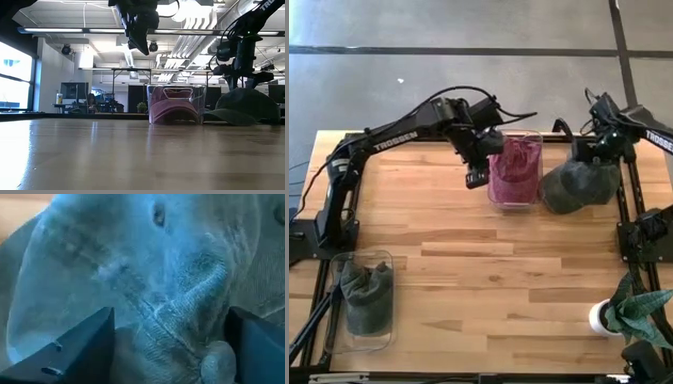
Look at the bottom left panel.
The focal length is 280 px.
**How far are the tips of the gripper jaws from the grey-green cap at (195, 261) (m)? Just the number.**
0.027

